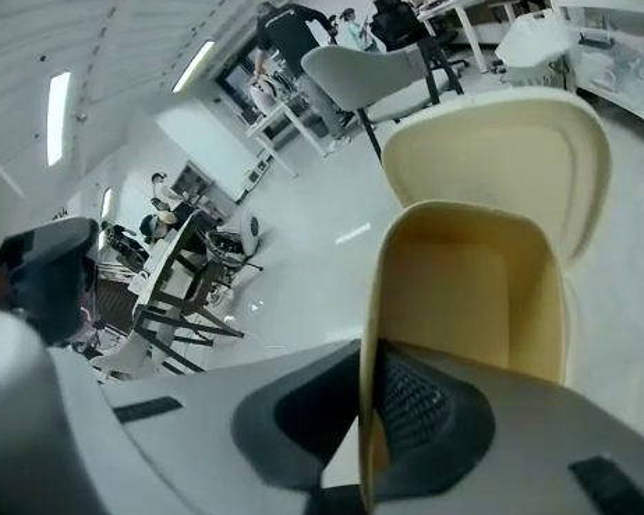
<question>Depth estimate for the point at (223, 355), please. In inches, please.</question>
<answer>58 in.</answer>
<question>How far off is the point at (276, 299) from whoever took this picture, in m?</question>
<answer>1.36 m.</answer>
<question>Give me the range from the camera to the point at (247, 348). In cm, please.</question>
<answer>130 cm.</answer>
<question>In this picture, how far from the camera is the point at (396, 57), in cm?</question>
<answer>45 cm.</answer>
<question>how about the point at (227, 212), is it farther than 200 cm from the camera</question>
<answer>Yes.</answer>
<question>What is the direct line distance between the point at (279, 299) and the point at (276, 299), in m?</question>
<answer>0.03 m.</answer>
